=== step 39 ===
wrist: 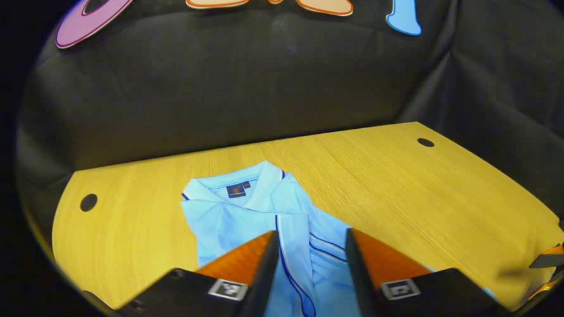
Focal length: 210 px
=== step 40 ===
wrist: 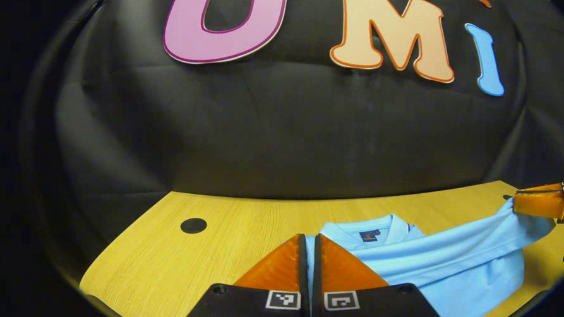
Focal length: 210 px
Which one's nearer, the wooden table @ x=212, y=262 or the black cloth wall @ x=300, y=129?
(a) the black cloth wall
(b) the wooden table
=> b
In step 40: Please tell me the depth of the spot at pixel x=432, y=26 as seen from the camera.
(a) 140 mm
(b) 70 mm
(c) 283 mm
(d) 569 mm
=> c
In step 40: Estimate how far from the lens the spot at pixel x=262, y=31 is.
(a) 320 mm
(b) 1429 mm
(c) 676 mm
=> a
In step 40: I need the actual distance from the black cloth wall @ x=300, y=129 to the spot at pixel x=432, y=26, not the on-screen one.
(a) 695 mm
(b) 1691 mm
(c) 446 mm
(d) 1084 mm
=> c
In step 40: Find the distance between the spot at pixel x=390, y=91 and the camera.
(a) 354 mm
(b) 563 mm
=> a
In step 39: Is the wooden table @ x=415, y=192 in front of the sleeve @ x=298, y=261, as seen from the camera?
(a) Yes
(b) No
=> b
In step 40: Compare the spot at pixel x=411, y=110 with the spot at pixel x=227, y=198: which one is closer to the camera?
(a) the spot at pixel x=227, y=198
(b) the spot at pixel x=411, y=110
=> b
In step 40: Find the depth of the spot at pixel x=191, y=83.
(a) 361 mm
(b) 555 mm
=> a
